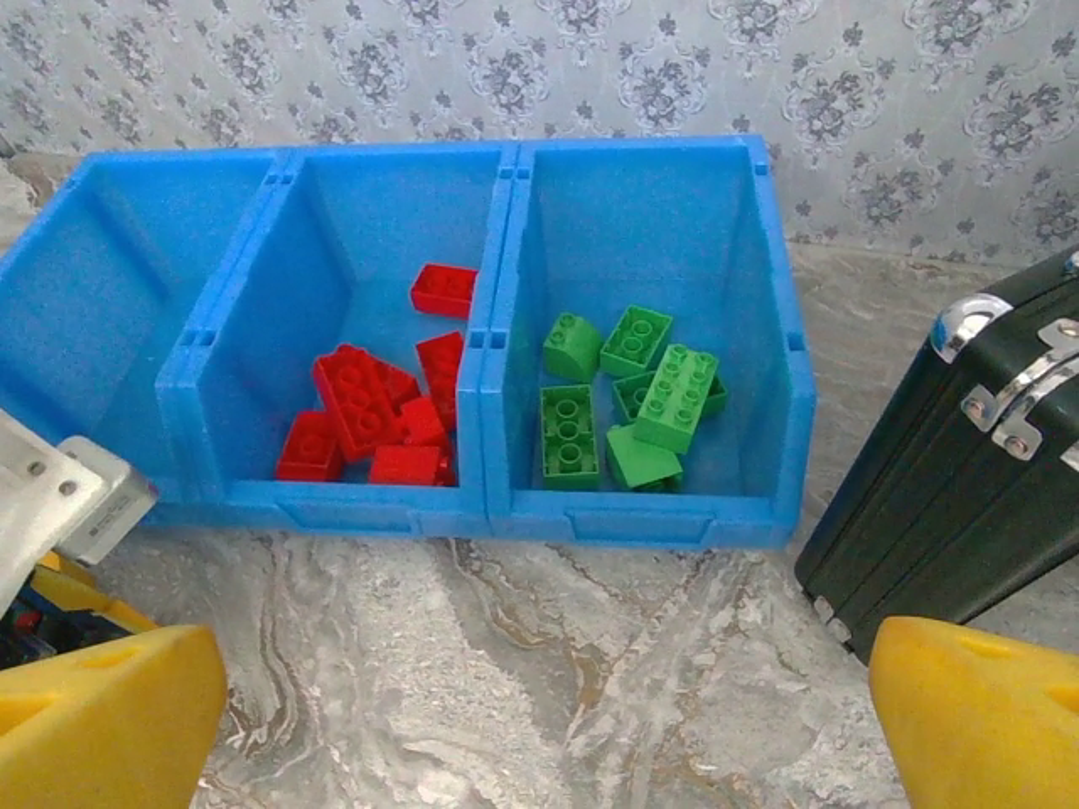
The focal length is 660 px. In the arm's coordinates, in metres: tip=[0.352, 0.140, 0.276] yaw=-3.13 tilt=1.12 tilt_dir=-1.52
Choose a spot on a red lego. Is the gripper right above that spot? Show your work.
Red lego: at (444, 287)
Where the gripper would land: below the picture
Offset right in the picture ≈ -0.088 m
Offset up in the picture ≈ 0.336 m
Picture right, in the arm's axes = (cos(yaw), sin(yaw)) = (cos(-3.13), sin(-3.13)) = (-1.000, -0.012)
Picture up, in the arm's axes = (-sin(yaw), cos(yaw)) = (0.012, -1.000)
Move = offset right × picture right + offset up × picture up = -0.088 × (-1.000, -0.012) + 0.336 × (0.012, -1.000) = (0.092, -0.335) m
New position = tip + move = (0.352, 0.140) + (0.092, -0.335) = (0.444, -0.195) m
Length of the move = √(0.092² + (-0.335)²) = 0.347 m
Lined up (within 0.02 m)? 0.347 ≥ 0.02, so no
